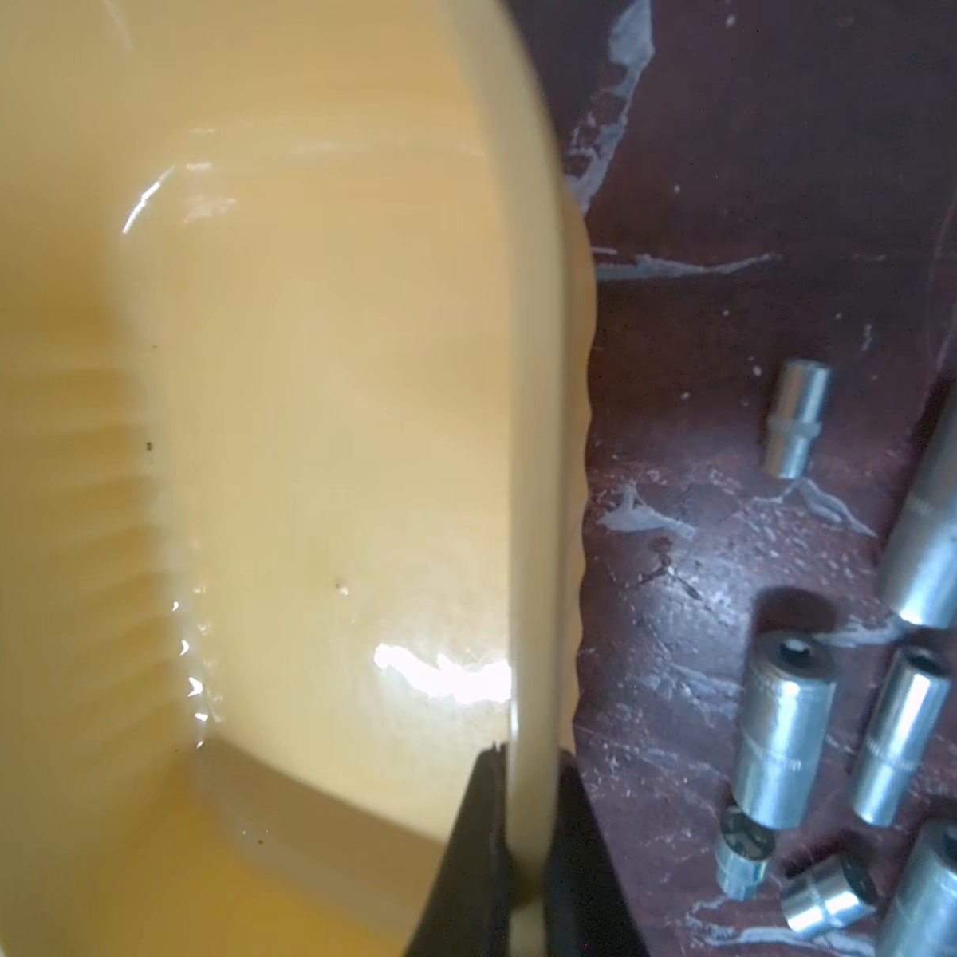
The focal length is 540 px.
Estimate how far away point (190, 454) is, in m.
0.16
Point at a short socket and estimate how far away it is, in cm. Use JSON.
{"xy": [791, 669], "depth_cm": 13.2}
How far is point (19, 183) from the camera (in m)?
0.13
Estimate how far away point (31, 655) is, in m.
0.14
